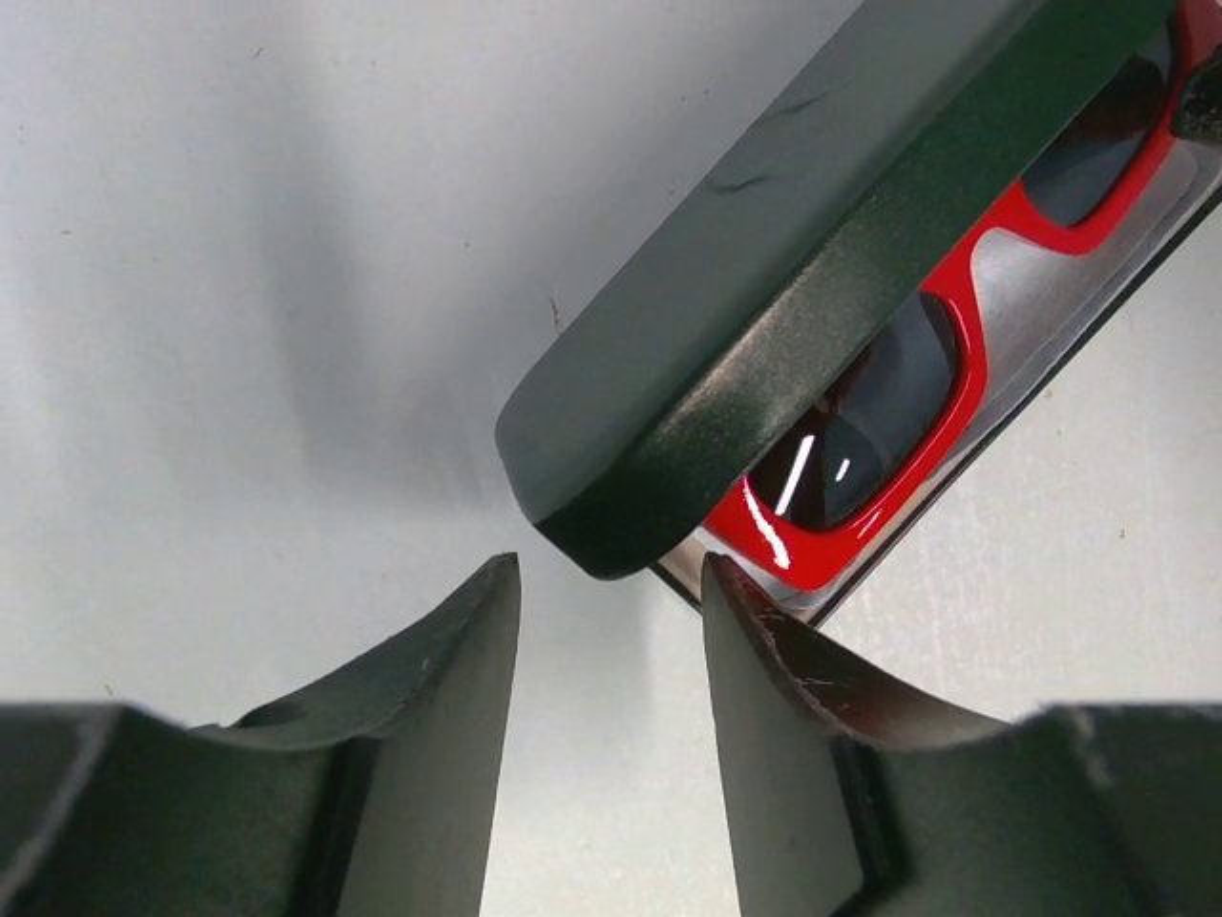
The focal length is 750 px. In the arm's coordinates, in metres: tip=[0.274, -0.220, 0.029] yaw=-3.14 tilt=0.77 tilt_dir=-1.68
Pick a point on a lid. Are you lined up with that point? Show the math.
Lid: at (930, 100)
Where the gripper would land, going straight down: (600, 533)
Offset right in the picture ≈ 0.032 m
Offset up in the picture ≈ 0.067 m
Picture right, in the arm's axes = (cos(yaw), sin(yaw)) = (cos(-3.14), sin(-3.14)) = (-1.000, -0.002)
Picture up, in the arm's axes = (-sin(yaw), cos(yaw)) = (0.002, -1.000)
Move = offset right × picture right + offset up × picture up = 0.032 × (-1.000, -0.002) + 0.067 × (0.002, -1.000) = (-0.032, -0.067) m
Goal = tip + move = (0.274, -0.220) + (-0.032, -0.067) = (0.242, -0.287) m
Distance to move = √((-0.032)² + (-0.067)²) = 0.074 m
Lined up (within 0.02 m)? 0.074 ≥ 0.02, so no
